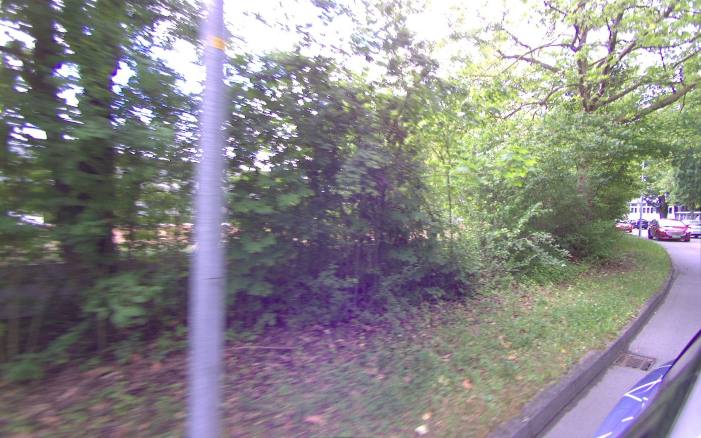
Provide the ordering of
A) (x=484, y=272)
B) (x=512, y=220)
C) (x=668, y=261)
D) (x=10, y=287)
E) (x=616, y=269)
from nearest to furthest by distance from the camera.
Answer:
(x=10, y=287), (x=484, y=272), (x=512, y=220), (x=616, y=269), (x=668, y=261)

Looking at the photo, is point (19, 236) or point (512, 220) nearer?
point (19, 236)

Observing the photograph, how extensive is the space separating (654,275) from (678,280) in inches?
33.1

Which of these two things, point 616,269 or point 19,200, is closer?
point 19,200

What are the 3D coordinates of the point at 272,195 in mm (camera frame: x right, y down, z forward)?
(-746, -193, 3696)

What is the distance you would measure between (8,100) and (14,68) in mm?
219

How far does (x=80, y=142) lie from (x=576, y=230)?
1191 centimetres

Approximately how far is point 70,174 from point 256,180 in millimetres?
1720

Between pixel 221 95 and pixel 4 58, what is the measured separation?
158 centimetres

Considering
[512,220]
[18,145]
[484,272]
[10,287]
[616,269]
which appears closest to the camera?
[18,145]

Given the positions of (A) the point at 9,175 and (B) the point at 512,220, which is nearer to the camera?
(A) the point at 9,175

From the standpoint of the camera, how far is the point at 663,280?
804cm

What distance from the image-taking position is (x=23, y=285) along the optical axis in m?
3.10

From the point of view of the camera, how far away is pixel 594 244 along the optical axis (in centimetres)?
1076

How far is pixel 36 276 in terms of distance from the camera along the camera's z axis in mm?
2860

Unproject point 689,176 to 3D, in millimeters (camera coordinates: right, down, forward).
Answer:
(35276, -3744, 37201)

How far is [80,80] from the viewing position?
2.32 meters

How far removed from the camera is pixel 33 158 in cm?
258

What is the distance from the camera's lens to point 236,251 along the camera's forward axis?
3.37 metres

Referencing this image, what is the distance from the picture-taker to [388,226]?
4.44 m

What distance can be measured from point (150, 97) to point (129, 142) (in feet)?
3.28

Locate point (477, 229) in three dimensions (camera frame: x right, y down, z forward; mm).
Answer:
(2755, 289, 7595)

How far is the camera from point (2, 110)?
2.30 meters
